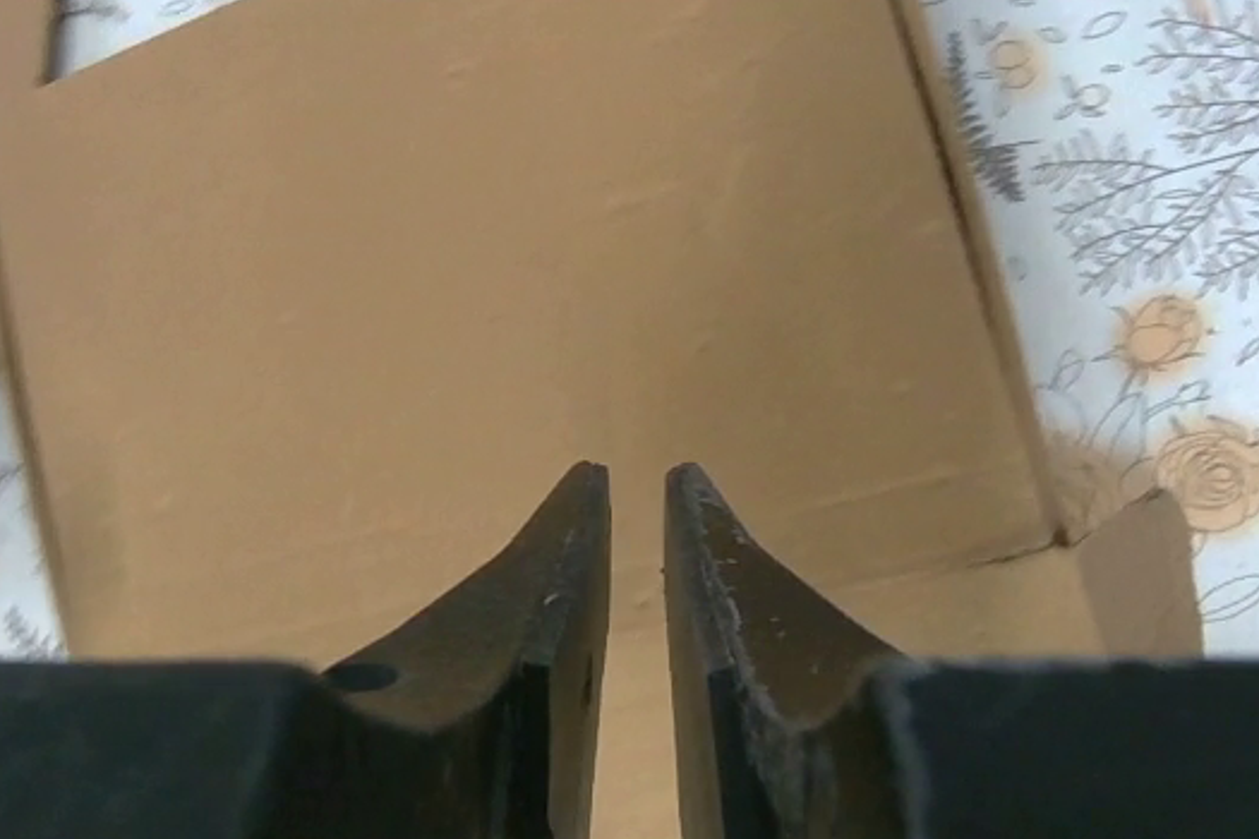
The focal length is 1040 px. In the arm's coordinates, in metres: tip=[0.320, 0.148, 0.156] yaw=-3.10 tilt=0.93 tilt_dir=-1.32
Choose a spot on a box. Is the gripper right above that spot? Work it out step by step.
Box: pixel (492, 216)
Spot straight below the gripper: (747, 448)
Offset right in the image ≈ -0.062 m
Offset up in the image ≈ 0.055 m
Image right, in the arm's axes = (cos(yaw), sin(yaw)) = (cos(-3.10), sin(-3.10)) = (-0.999, -0.042)
Image up, in the arm's axes = (-sin(yaw), cos(yaw)) = (0.042, -0.999)
Move = offset right × image right + offset up × image up = -0.062 × (-0.999, -0.042) + 0.055 × (0.042, -0.999) = (0.064, -0.052) m
Goal = tip + move = (0.320, 0.148) + (0.064, -0.052) = (0.384, 0.096) m
Length of the move = √(0.064² + (-0.052)²) = 0.082 m
Lined up (within 0.02 m)? 0.082 ≥ 0.02, so no
